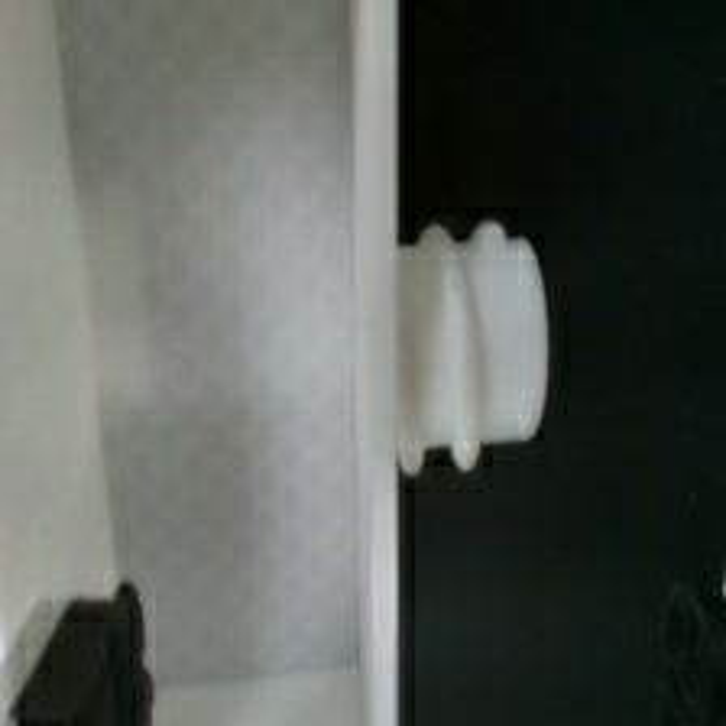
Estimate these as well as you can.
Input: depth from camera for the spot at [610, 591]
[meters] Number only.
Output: 0.140
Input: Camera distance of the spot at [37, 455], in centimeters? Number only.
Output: 8.0
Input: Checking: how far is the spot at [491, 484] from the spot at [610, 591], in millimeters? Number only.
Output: 40
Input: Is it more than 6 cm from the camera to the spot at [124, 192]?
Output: Yep.
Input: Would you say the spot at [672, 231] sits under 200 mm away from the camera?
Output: Yep.
